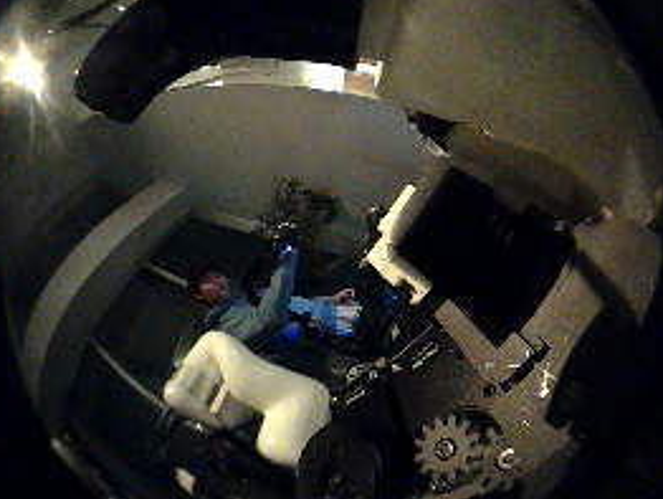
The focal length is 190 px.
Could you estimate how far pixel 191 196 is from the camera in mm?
2318

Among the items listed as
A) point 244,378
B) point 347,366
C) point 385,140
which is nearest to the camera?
point 244,378

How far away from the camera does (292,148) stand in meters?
1.68

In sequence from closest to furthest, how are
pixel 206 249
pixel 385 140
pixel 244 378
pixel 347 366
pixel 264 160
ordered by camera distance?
pixel 244 378, pixel 347 366, pixel 385 140, pixel 264 160, pixel 206 249

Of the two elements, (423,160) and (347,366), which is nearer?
(347,366)

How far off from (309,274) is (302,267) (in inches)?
5.53

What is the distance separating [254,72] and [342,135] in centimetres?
231.6

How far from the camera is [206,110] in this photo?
146.3cm

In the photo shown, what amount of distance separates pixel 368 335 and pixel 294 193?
5.361 ft

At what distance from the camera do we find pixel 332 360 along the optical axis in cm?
87.8

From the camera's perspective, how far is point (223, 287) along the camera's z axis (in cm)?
88.0

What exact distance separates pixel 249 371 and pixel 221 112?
88.45 inches

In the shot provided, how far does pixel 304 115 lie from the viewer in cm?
144.1

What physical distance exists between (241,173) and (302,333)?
192.1 centimetres

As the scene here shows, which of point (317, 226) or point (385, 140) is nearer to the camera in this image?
point (385, 140)

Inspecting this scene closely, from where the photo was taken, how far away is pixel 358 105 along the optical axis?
1315 millimetres

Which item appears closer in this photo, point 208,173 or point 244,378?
point 244,378

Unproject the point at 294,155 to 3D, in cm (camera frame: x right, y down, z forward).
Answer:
(-36.5, -92.4, 173.0)

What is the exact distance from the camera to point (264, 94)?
1341mm

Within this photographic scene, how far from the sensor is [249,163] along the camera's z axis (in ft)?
6.08

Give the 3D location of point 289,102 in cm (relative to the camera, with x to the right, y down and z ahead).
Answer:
(-37.3, -129.8, 137.5)

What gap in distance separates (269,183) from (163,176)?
1.93 meters

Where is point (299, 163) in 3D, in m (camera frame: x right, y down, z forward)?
(-0.319, -0.862, 1.780)
